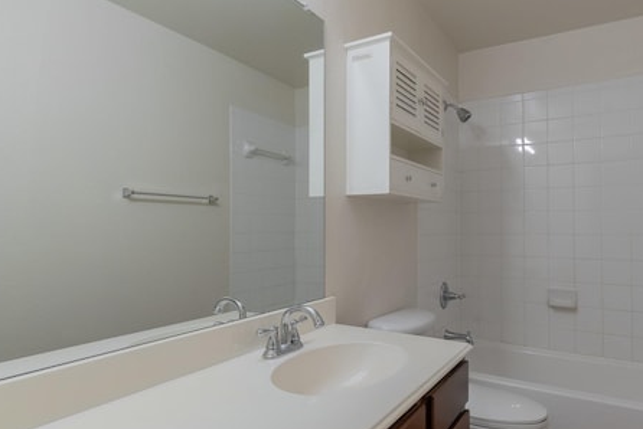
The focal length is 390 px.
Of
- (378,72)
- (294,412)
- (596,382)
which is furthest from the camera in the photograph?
(596,382)

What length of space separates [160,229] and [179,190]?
11cm

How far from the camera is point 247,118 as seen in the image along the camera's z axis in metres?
1.25

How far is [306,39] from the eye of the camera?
4.76 feet

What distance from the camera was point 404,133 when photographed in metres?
1.66

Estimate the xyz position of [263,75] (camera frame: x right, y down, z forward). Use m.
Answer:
(-0.18, -0.44, 1.32)

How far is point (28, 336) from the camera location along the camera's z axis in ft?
2.57

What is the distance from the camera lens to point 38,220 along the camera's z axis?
0.80 m

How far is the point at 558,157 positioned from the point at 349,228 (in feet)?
5.32

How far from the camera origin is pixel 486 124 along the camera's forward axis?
8.59 feet

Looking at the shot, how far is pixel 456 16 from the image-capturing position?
89.8 inches

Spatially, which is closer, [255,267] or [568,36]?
[255,267]

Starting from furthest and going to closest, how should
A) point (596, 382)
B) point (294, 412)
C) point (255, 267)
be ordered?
point (596, 382) → point (255, 267) → point (294, 412)

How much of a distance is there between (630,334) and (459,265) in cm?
110

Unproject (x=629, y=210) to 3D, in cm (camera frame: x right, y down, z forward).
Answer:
(183, -2, 209)

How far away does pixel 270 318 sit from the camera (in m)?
1.23

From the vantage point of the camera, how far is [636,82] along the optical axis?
6.92ft

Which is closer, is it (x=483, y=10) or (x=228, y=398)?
(x=228, y=398)

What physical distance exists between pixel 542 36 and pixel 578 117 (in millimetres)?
590

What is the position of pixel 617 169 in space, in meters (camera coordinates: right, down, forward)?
(1.78, -0.27, 2.14)

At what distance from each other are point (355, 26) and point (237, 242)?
1.09 metres

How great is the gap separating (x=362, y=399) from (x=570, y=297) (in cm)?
208
